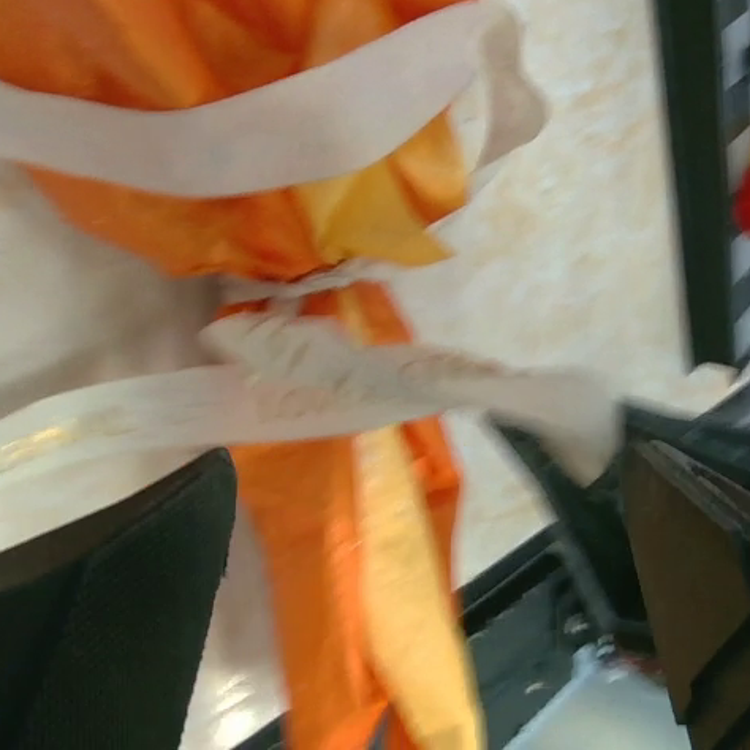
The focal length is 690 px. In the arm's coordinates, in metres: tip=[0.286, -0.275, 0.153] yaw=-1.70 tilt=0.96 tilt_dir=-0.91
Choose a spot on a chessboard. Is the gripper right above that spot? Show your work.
Chessboard: pixel (720, 26)
Where the gripper would land: (165, 356)
Gap right in the picture ~ 0.324 m
Gap up in the picture ~ 0.153 m
Picture right, in the arm's axes = (cos(yaw), sin(yaw)) = (cos(-1.70), sin(-1.70)) = (-0.129, -0.992)
Picture up, in the arm's axes = (-sin(yaw), cos(yaw)) = (0.992, -0.129)
Move = gap right * picture right + gap up * picture up = 0.324 * (-0.129, -0.992) + 0.153 * (0.992, -0.129) = (0.110, -0.341) m
Goal = tip + move = (0.286, -0.275) + (0.110, -0.341) = (0.396, -0.616) m
Distance to move = sqrt(0.110**2 + (-0.341)**2) = 0.358 m
Lined up (within 0.02 m)? 0.358 >= 0.02, so no
